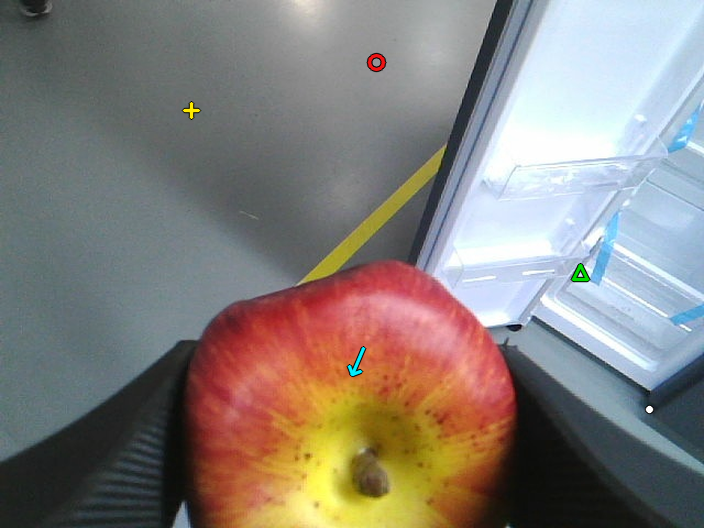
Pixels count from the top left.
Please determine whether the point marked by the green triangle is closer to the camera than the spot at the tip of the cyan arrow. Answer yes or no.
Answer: No
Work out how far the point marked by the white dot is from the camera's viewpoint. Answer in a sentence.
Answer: The point marked by the white dot sits 141 centimeters from the camera.
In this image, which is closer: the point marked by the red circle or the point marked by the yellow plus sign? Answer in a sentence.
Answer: Between the point marked by the yellow plus sign and the point marked by the red circle, the nearer to the camera turns out to be the point marked by the yellow plus sign.
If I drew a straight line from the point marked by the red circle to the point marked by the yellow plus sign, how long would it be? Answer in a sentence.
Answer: The real-world distance between the point marked by the red circle and the point marked by the yellow plus sign is approximately 78 centimeters.
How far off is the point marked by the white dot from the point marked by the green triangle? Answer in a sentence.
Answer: Measured point to point, the point marked by the green triangle and the point marked by the white dot are 40 centimeters apart.
